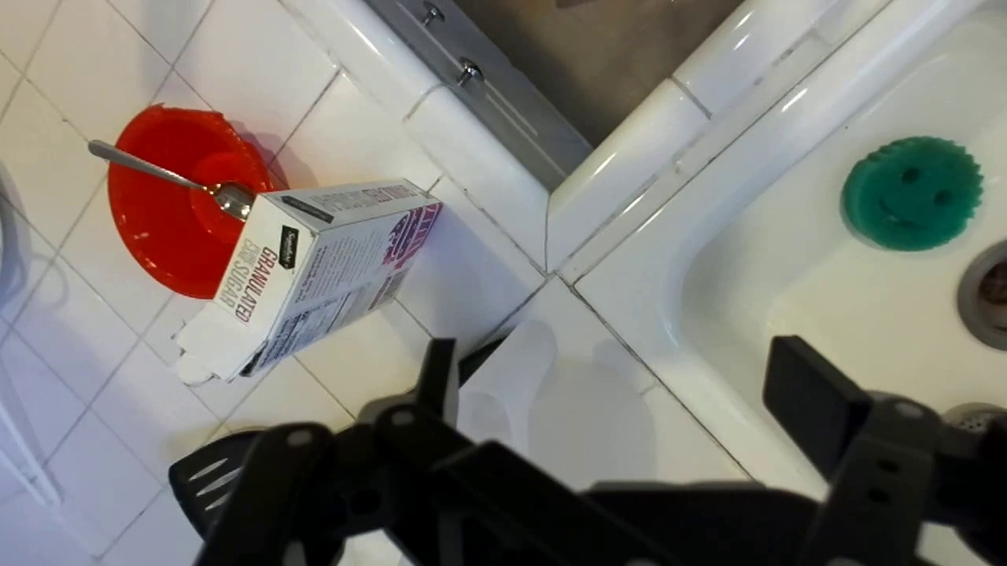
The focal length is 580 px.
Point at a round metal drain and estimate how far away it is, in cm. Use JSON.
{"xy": [984, 281], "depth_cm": 55.4}
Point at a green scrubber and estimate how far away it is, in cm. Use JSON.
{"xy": [914, 183], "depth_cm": 50.2}
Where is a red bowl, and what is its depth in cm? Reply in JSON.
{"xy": [179, 234], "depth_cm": 48.8}
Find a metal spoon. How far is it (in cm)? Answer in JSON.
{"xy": [232, 195], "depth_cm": 46.8}
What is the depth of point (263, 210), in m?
0.282
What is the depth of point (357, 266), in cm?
34.8
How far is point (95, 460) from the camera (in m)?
0.602
